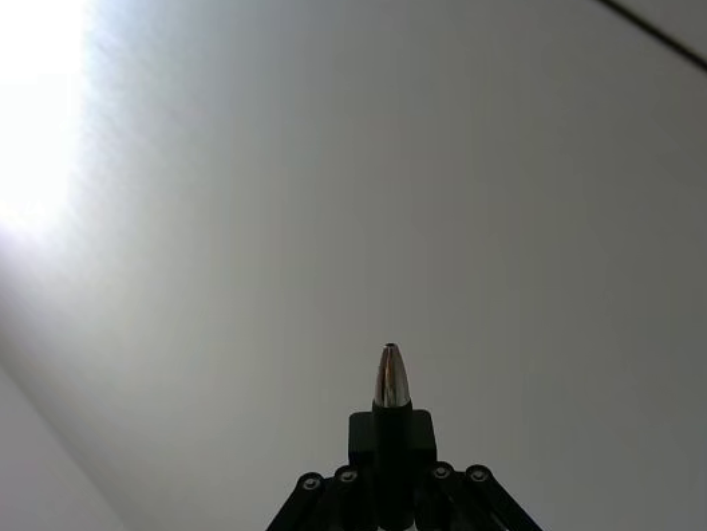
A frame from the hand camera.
The distance from the camera to point (157,138) is 501 mm.
The camera's distance to point (668,240) comes out to 272 mm.
Looking at point (703,362) and point (19,201), what sits nearer the lens is point (703,362).
Checking point (414,317) against point (625,62), the farther from the camera turns out to be point (414,317).
The range from the camera to point (435,231) is 356 mm.
The real-world distance between point (703,362) and point (19,201) is approximately 787 mm.
Measured in 3D, the distance from point (668,240) to point (435,231) is 140 mm.
From point (625,62) to point (157,138) it is 403 mm.
